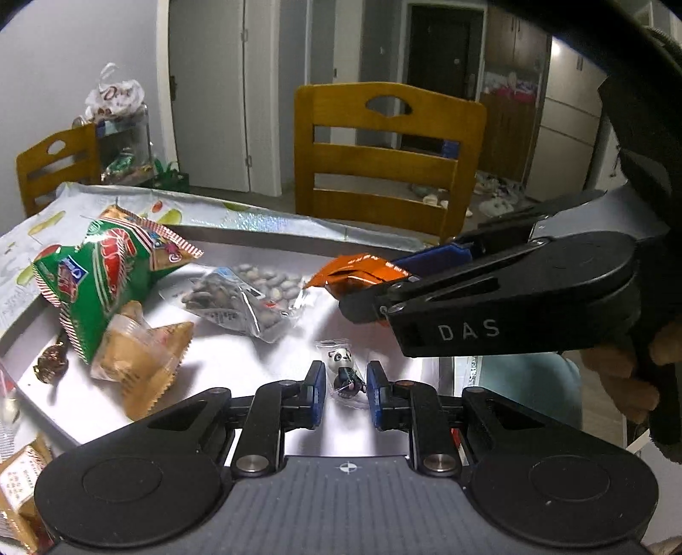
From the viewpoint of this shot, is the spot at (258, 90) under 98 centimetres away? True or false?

false

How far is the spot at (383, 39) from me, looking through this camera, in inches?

112.1 inches

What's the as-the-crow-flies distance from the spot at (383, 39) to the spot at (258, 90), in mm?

2025 millimetres

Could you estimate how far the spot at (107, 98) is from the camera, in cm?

79.9 centimetres

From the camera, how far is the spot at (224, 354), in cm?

19.0 centimetres

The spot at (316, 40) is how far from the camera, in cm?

228.1 centimetres

